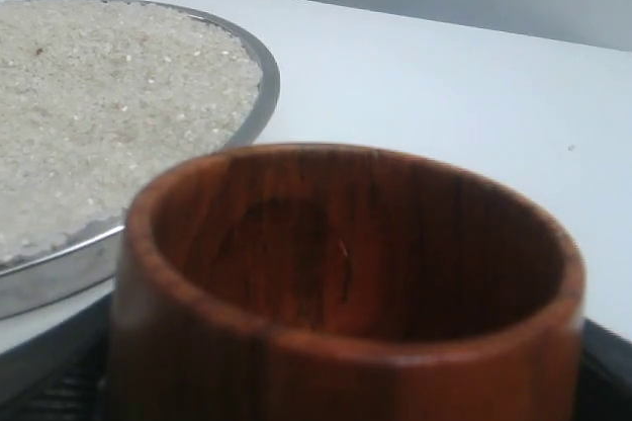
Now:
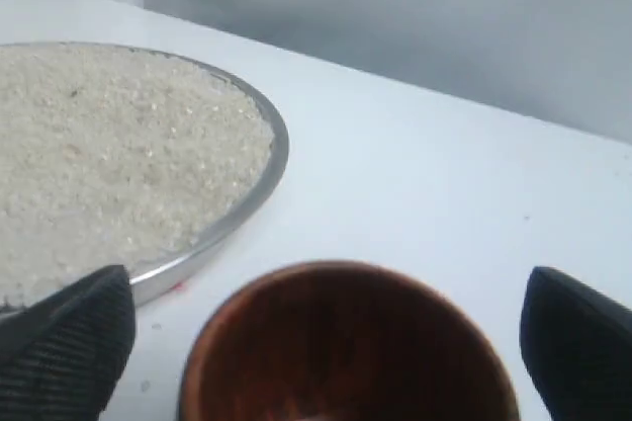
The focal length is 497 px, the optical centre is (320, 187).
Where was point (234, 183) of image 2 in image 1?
[215, 130]
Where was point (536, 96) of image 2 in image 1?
[570, 18]
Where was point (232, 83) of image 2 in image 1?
[214, 24]
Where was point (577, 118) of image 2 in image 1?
[620, 39]
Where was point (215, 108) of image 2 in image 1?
[197, 53]
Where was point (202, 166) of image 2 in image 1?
[182, 116]
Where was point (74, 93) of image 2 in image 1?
[39, 51]
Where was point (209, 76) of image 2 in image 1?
[189, 19]
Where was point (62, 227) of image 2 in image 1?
[20, 194]
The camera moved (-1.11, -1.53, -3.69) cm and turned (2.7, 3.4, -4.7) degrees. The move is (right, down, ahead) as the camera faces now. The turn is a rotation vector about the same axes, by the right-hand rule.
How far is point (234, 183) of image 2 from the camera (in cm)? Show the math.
Same point in image 1: (215, 130)
Lens distortion: small
With the camera's turn undone = (215, 130) rotated by (-2.7, -3.4, 4.7) degrees = (189, 143)
Disparity in x = 189 - 234 = -45 px
Pixels from centre = 189 - 320 = -131 px
Depth = (focal length * move right - pixels from centre * move ahead) / disparity = (497 * (-1.11) - (-131) * (-3.69)) / (-45) = (-551.67 - 483.39) / (-45) = -1035.06 / (-45) = 23.0 cm
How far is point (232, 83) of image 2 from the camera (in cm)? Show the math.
Same point in image 1: (214, 24)
Lens distortion: small
With the camera's turn undone = (214, 24) rotated by (-2.7, -3.4, 4.7) degrees = (197, 38)
Disparity in y = 38 - 83 = -45 px
Pixels from centre = 38 - 187 = -149 px
Depth = (focal length * move down - pixels from centre * move ahead) / disparity = (497 * (-1.53) - (-149) * (-3.69)) / (-45) = (-760.41 - 549.81) / (-45) = -1310.22 / (-45) = 29.1 cm
